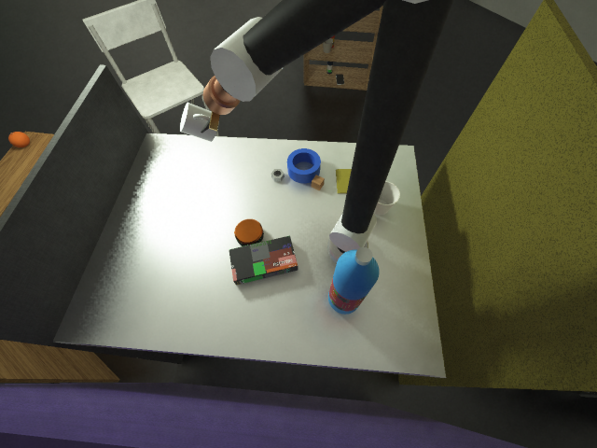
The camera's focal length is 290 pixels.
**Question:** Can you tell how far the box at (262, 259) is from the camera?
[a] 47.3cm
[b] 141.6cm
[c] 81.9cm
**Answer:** c

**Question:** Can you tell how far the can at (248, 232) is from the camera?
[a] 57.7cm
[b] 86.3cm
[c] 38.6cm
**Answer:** b

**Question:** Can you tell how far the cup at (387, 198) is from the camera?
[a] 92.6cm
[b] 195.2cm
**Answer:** a

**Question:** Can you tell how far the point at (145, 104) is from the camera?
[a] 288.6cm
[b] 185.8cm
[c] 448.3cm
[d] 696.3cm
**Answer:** b

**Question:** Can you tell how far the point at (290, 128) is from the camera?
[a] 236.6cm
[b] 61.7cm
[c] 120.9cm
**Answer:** a

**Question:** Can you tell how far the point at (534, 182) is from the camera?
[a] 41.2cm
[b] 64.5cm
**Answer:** b

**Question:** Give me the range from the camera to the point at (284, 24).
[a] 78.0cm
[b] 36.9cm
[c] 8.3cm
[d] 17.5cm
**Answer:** b

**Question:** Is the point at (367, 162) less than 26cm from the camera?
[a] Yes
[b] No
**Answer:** b

